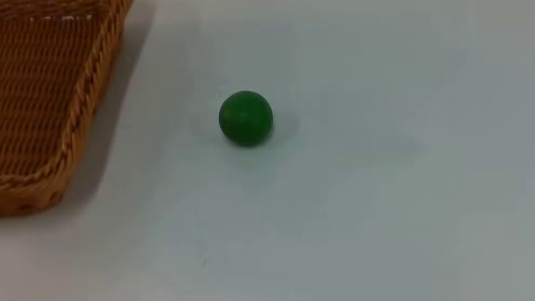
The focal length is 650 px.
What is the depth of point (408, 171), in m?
0.525
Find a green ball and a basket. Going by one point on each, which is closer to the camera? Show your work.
Green ball: at (246, 116), depth ≈ 52.6 cm
Basket: at (55, 9), depth ≈ 64.8 cm
Comparison: 52.6 < 64.8
Closer to the camera: green ball
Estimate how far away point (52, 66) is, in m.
0.605
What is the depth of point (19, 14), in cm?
65.2
